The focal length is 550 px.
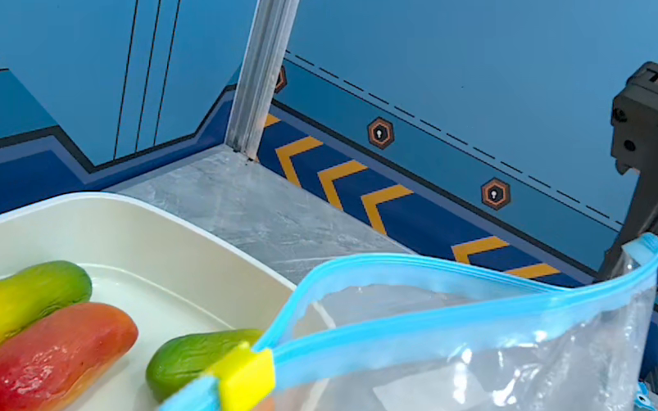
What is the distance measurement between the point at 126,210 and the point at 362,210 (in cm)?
45.6

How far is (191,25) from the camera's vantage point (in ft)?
2.40

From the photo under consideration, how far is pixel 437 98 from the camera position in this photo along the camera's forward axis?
81.1cm

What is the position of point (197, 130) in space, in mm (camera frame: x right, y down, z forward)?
(-194, -103, 855)

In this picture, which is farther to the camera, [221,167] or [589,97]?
[221,167]

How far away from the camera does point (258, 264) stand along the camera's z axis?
0.51 metres

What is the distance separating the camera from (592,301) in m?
0.14

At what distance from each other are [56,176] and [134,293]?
0.622ft

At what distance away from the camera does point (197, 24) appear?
743 mm

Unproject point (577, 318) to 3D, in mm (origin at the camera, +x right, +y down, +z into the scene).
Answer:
(66, 28, 140)

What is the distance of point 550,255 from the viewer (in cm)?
80.4

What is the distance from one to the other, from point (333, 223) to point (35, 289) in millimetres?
433

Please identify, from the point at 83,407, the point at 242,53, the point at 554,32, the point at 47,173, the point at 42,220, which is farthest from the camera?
the point at 242,53

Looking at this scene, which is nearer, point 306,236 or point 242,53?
point 306,236

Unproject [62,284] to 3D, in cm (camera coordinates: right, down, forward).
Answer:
(-21.1, 6.1, 45.7)

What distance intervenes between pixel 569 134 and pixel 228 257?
50.6cm

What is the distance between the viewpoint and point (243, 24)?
33.11 inches

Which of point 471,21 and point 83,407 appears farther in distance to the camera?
point 471,21

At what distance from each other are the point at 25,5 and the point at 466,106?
1.791ft

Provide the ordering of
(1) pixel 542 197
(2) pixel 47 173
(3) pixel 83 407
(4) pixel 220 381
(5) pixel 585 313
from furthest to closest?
(1) pixel 542 197, (2) pixel 47 173, (3) pixel 83 407, (5) pixel 585 313, (4) pixel 220 381

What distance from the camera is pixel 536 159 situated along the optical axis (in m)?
0.78

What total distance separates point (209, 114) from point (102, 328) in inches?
19.09

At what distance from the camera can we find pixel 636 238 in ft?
0.71
